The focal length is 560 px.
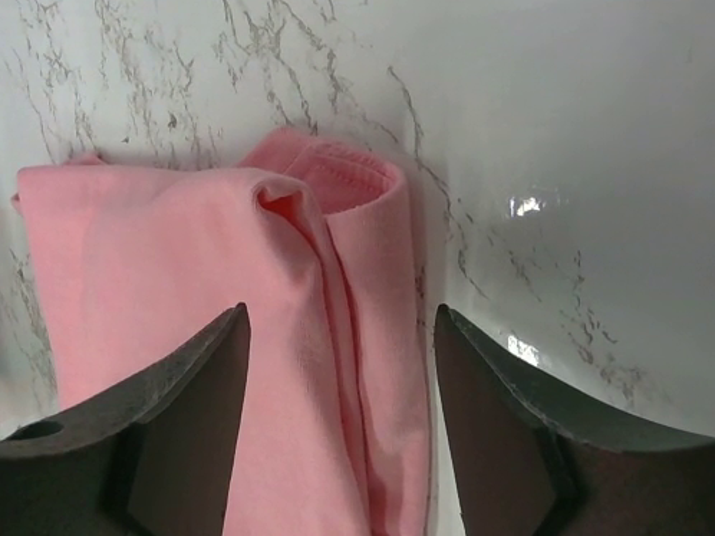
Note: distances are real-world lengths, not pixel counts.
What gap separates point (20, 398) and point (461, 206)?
389 mm

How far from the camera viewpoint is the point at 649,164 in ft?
0.407

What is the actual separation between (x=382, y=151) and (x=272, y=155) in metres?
0.038

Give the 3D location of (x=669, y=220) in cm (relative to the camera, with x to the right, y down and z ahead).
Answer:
(6.9, -1.1, 12.5)

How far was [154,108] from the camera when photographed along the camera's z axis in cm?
23.0

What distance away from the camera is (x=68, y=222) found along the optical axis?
0.254m

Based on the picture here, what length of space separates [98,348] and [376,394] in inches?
6.37

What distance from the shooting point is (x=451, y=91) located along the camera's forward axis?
0.149 m

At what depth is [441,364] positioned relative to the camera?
0.142 m

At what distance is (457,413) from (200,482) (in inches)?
2.17

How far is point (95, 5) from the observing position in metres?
0.240

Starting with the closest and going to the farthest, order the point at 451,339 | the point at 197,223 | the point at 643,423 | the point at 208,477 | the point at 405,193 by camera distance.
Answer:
the point at 643,423
the point at 208,477
the point at 451,339
the point at 405,193
the point at 197,223

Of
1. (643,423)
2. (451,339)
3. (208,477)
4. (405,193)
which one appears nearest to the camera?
(643,423)

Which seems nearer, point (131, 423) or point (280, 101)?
point (131, 423)

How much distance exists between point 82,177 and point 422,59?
0.545ft

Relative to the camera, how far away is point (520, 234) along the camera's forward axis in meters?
0.147

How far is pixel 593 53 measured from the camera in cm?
12.6

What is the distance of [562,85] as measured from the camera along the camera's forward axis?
0.131m

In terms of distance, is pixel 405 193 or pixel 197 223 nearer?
pixel 405 193

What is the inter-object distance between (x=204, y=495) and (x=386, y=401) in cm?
7.4

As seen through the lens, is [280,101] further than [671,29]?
Yes

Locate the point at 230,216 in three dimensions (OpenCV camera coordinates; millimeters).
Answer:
(-36, -15, 159)

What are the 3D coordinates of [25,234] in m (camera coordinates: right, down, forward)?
(-0.205, -0.020, 0.340)
